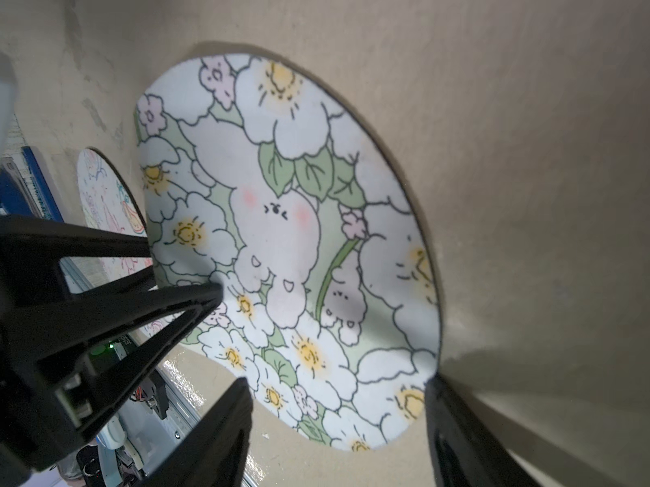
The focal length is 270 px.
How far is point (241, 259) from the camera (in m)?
0.141
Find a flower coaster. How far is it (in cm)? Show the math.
Position in the image: (279, 212)
Edges: (202, 57), (373, 448)
Span in the image = √((373 − 202)² + (448 − 57)²) = 427 px
Real span ≈ 17.4 cm
Depth = focal length × real span / span in the image = 270 × 17.4 / 427 = 11.0 cm
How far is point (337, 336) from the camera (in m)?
0.118
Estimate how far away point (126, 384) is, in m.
0.140
